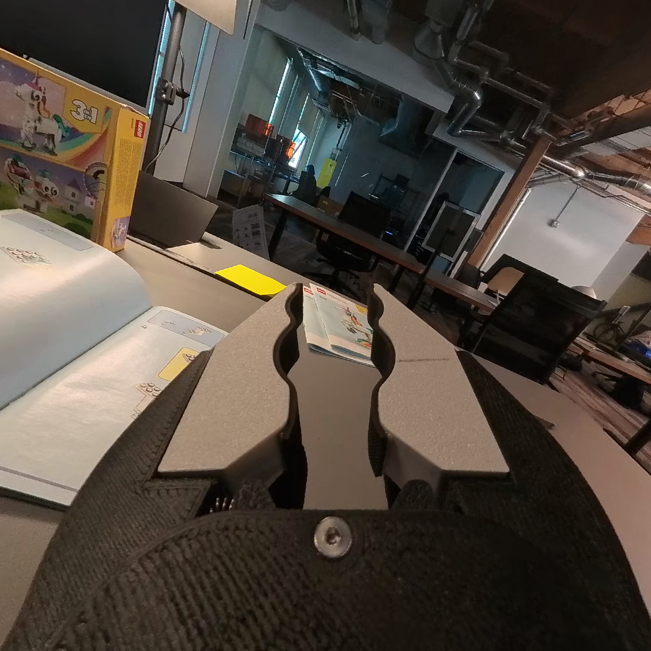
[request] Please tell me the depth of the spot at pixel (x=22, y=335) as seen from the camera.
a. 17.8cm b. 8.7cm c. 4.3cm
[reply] a. 17.8cm
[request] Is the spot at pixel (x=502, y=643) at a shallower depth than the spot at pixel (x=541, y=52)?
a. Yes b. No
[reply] a. Yes
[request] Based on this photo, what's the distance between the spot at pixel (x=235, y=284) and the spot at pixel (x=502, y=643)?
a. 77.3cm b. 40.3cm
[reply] b. 40.3cm
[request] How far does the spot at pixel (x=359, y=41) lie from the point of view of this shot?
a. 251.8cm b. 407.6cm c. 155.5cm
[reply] b. 407.6cm
